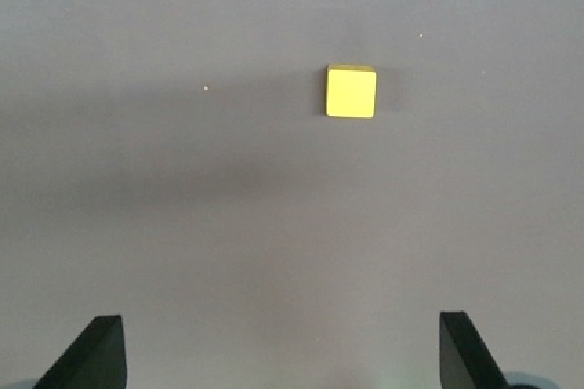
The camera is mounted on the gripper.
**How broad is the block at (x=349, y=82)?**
0.049 m

